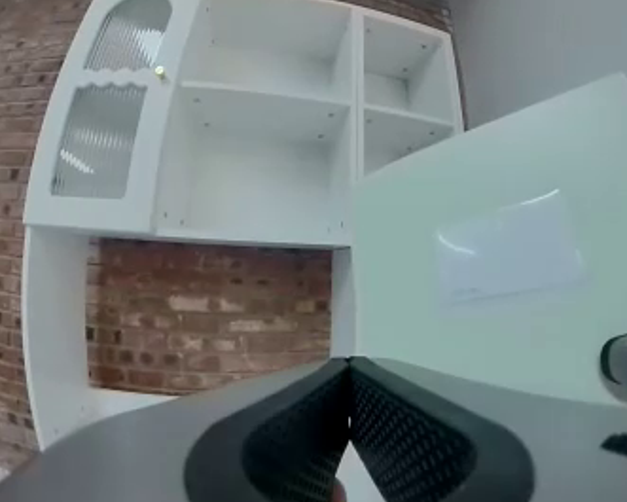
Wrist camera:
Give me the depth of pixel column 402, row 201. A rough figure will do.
Roughly 8in.

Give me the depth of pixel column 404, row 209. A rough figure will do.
Roughly 8in.

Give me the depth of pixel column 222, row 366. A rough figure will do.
Roughly 32in.

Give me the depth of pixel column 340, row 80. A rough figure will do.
Roughly 27in.

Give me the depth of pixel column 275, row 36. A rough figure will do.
Roughly 29in.

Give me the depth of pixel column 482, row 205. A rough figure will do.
Roughly 6in.

